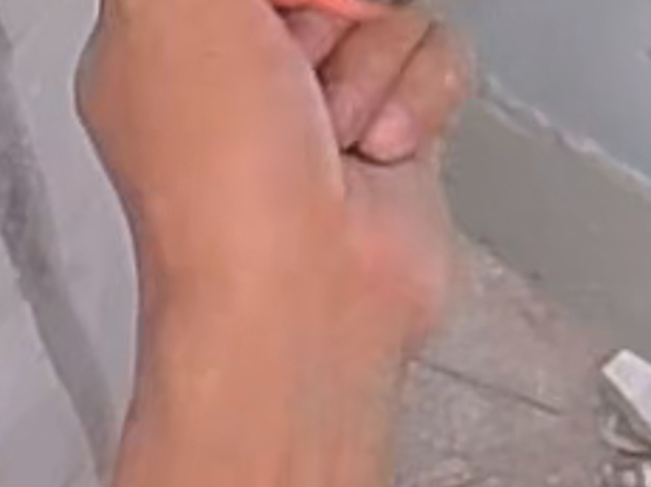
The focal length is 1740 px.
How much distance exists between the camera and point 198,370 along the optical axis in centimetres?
33.9

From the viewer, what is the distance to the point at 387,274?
1.174 ft

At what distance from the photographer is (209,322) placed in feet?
1.11

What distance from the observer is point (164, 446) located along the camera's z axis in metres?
0.34

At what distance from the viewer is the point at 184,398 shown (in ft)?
1.11

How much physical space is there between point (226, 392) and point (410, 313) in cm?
4.5

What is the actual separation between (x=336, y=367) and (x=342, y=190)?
37 mm

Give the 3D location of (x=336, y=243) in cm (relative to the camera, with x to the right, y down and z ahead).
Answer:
(0.2, 0.0, 35.0)

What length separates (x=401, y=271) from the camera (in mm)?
361

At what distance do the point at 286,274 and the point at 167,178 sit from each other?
3.0 cm

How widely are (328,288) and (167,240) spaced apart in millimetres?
33

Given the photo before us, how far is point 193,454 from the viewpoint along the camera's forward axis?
338mm

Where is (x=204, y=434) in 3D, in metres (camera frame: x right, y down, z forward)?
(-0.024, 0.037, 0.339)

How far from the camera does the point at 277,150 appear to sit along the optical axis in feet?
1.12

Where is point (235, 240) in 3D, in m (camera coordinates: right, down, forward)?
(-0.018, -0.001, 0.340)

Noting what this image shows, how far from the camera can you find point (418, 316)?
1.189 feet
